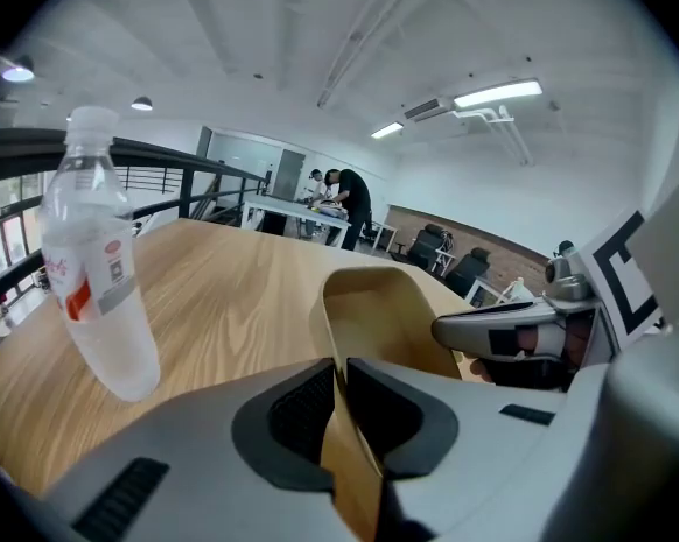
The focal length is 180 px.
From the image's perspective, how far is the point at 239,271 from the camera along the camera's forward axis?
357 millimetres

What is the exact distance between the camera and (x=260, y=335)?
22.8 centimetres

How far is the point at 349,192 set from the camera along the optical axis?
2.106m

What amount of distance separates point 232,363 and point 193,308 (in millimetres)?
118

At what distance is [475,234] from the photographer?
268.7 cm

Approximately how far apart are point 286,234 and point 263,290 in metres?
3.352

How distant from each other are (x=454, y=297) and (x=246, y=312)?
29.24 inches

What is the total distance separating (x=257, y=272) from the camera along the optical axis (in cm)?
37.7

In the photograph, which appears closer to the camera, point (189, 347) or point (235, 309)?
point (189, 347)

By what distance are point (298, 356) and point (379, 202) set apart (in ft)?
18.756

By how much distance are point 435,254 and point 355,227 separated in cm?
173.1

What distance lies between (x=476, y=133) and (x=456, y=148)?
78.1 cm

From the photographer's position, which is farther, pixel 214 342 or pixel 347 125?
pixel 347 125

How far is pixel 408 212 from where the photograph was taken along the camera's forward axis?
4408 millimetres

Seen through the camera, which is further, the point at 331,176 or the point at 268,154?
the point at 268,154

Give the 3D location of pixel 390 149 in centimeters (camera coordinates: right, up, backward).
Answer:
(149.5, 362.8, -454.9)

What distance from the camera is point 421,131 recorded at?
2893 mm

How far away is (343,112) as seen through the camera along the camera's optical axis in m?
3.629

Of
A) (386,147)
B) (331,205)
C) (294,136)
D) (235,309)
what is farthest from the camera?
(386,147)

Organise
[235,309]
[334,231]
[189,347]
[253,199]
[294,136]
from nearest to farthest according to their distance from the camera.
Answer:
1. [189,347]
2. [235,309]
3. [253,199]
4. [334,231]
5. [294,136]

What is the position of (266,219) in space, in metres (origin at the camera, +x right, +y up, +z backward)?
(-1.147, 0.809, -2.617)

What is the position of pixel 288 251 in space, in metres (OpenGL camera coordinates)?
(-0.164, 0.064, -0.558)

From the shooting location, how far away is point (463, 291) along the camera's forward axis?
1996 mm
